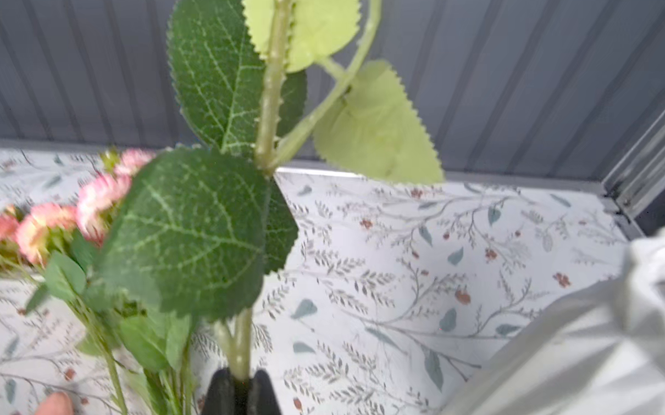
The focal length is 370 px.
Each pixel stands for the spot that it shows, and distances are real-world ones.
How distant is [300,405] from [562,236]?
381 millimetres

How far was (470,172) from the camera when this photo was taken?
61.9cm

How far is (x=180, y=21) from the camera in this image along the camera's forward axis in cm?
7.8

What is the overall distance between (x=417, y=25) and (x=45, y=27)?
1.570 ft

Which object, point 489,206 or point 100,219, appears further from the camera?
point 489,206

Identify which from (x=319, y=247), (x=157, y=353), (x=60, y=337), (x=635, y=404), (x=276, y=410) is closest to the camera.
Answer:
(x=276, y=410)

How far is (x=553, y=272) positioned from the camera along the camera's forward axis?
49.9 cm

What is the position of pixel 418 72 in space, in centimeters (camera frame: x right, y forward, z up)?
(10.2, 49.9, 16.2)

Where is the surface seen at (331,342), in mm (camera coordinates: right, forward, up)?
(-6, 393, -127)

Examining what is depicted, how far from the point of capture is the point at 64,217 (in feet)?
1.18

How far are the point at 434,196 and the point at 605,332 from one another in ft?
1.20

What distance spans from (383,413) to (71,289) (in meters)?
0.31

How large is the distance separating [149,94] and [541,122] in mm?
541

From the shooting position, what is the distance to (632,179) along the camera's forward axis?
0.61 meters

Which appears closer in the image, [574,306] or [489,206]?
[574,306]

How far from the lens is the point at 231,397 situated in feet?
0.26

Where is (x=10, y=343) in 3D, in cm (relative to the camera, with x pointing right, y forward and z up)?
(-33.0, 32.2, -13.4)

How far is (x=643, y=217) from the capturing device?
61.1 cm

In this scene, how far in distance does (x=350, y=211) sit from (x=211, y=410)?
1.448ft

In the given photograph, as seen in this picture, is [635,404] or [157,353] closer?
[635,404]

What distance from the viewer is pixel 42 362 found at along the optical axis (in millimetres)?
319

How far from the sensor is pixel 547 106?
54.6 centimetres

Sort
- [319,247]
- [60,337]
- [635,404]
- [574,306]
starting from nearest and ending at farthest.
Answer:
[635,404]
[574,306]
[60,337]
[319,247]
